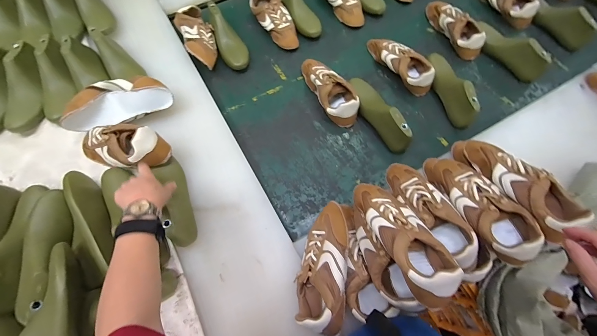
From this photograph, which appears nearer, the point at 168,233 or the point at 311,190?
the point at 168,233

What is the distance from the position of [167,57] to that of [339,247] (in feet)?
2.330

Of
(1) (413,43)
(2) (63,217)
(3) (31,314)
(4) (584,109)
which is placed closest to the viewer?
(3) (31,314)

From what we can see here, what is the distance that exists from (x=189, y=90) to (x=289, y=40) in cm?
34.3

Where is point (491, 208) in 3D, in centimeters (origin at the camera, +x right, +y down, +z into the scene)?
(36.0, 7.4, 49.5)

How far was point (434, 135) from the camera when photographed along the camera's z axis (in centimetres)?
74.4

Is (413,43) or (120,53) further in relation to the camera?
(413,43)

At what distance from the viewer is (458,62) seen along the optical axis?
868 mm

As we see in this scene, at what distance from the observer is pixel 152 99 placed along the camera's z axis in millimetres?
647

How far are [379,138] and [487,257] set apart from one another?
36.4cm

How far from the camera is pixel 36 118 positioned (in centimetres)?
67.9

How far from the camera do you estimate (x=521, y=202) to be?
49.9 centimetres

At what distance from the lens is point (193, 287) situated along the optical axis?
544mm

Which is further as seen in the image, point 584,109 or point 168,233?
point 584,109

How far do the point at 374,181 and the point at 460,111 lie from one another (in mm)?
306

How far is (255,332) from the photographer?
1.700 feet

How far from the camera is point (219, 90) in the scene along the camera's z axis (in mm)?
790

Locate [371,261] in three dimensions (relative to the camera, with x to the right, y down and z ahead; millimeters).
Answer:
(135, 172, 488)

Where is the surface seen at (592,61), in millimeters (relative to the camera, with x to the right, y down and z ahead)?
(972, -352, 880)

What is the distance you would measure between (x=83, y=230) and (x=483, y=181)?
0.799 meters

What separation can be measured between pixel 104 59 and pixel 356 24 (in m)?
0.753

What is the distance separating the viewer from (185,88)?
73.4cm

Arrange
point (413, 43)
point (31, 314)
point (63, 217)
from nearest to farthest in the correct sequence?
point (31, 314) → point (63, 217) → point (413, 43)
